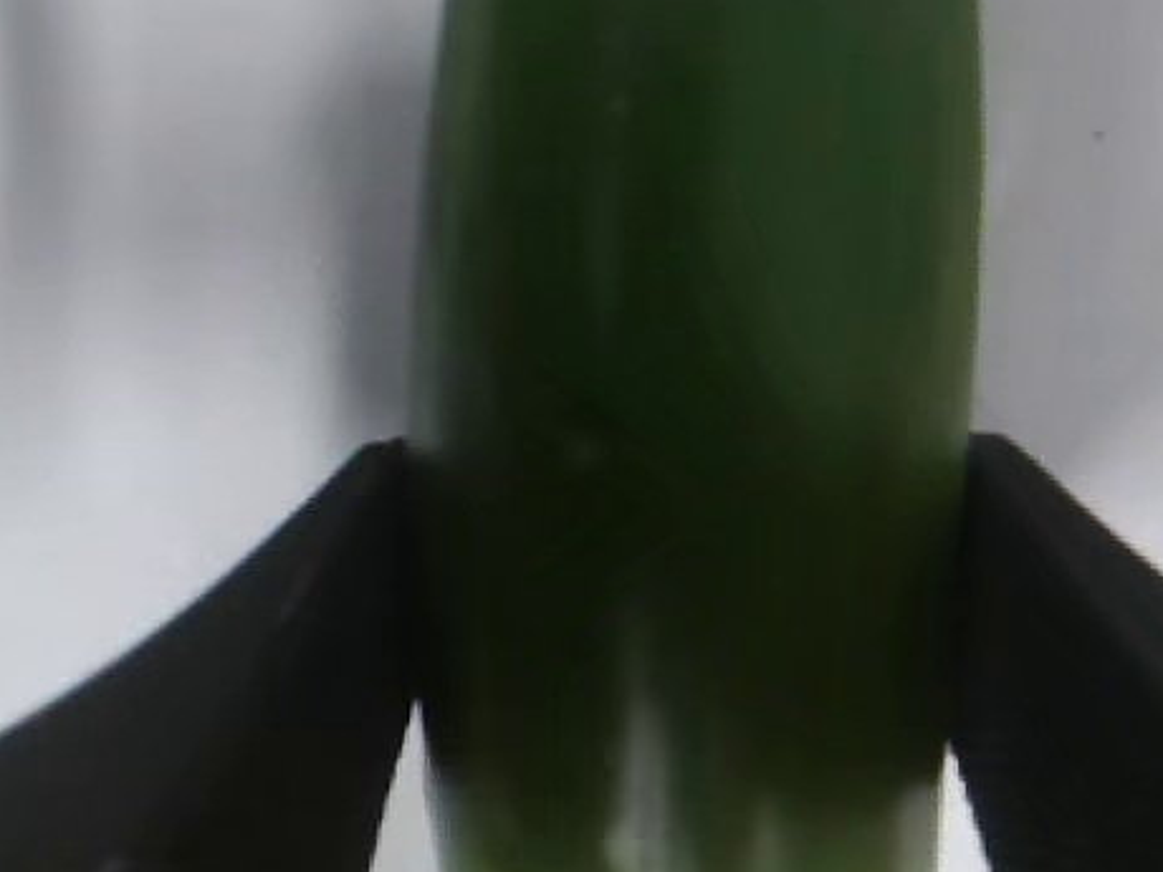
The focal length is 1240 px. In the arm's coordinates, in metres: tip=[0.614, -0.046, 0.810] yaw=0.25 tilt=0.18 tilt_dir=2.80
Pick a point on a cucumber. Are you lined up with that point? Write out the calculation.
Cucumber: pixel (696, 339)
Spot straight below the gripper: (678, 527)
Offset right in the image ≈ 0.005 m
Offset up in the image ≈ 0.030 m
Image right, in the arm's axes = (cos(yaw), sin(yaw)) = (cos(0.25), sin(0.25)) = (0.969, 0.247)
Image up, in the arm's axes = (-sin(yaw), cos(yaw)) = (-0.247, 0.969)
Move = offset right * image right + offset up * image up = 0.005 * (0.969, 0.247) + 0.030 * (-0.247, 0.969) = (-0.003, 0.030) m
Goal = tip + move = (0.614, -0.046) + (-0.003, 0.030) = (0.611, -0.016) m
Distance to move = sqrt((-0.003)^2 + 0.030^2) = 0.030 m
Lined up (within 0.02 m)? 0.030 >= 0.02, so no
